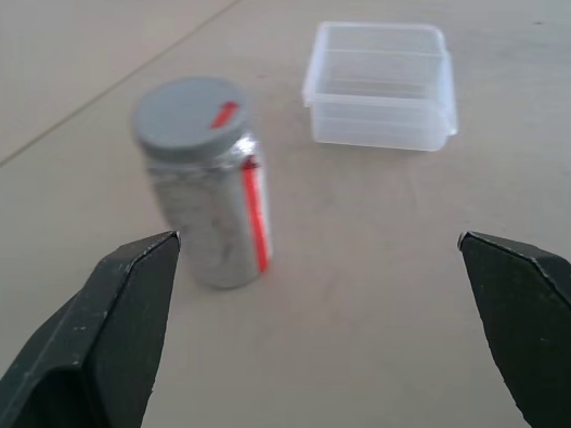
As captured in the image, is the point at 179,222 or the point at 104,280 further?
the point at 179,222

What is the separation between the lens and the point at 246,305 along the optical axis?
223mm

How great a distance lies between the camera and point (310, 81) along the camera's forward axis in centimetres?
29.3

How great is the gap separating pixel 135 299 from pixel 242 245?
0.459 feet

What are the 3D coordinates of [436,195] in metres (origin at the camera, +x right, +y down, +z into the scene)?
(0.094, -0.011, 0.266)

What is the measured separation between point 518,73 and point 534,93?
0.091ft

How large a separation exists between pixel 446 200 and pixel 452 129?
0.063m

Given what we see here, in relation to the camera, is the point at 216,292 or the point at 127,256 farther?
the point at 216,292

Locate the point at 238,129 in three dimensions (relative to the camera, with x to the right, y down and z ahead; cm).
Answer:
(-1.8, -3.4, 17.0)

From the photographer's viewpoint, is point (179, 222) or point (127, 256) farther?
point (179, 222)

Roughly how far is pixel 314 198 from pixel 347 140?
0.177ft

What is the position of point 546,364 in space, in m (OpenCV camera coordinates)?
(0.045, 0.026, 0.072)

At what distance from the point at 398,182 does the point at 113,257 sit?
8.83 inches

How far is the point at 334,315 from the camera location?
0.710 ft

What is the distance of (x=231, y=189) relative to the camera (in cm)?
18.6

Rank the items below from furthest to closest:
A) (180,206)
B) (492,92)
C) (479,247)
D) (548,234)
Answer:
(492,92) > (548,234) > (180,206) > (479,247)

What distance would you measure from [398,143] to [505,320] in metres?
0.218

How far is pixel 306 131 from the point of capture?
304mm

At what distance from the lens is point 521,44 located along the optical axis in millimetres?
368

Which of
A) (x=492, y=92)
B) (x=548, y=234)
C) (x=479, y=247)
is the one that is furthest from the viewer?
(x=492, y=92)

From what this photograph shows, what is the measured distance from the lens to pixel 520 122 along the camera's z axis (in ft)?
1.000

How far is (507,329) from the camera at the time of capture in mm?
83

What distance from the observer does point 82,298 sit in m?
0.067
